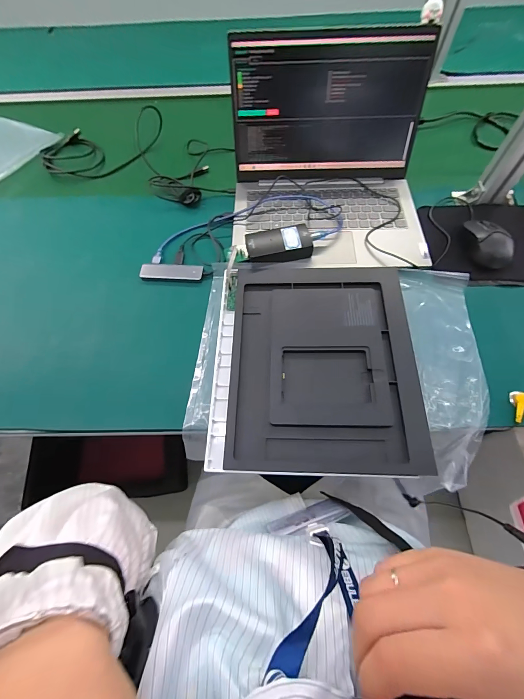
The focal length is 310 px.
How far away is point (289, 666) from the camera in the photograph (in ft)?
0.511

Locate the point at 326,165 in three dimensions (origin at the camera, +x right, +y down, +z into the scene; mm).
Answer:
(123, -351, 590)

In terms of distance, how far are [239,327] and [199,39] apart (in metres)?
1.622

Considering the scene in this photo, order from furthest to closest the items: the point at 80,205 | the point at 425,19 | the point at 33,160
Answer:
the point at 33,160 > the point at 80,205 > the point at 425,19

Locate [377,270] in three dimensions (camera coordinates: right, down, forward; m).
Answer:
(0.183, -0.125, 0.487)

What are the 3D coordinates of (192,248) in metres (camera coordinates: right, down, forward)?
(-0.123, -0.178, 0.544)

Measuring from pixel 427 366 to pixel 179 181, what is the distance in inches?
22.44

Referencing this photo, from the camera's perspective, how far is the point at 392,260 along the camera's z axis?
507 mm

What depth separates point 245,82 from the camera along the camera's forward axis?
1.688 ft

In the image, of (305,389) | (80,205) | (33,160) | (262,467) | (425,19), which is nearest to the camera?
(262,467)

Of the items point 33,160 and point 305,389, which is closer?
point 305,389

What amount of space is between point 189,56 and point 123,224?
1353 mm

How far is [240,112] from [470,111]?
58.0 cm

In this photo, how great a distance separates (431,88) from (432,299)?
65.0 cm

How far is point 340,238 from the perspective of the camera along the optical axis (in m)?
0.536

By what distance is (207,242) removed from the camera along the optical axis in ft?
1.791

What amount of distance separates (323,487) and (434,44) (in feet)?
2.422

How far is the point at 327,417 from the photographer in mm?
403

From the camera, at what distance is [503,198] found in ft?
1.846

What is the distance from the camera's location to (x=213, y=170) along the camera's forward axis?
0.665 meters

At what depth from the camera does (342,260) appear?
20.10 inches

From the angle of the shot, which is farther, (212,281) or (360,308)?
(212,281)

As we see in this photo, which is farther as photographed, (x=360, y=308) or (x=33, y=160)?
(x=33, y=160)
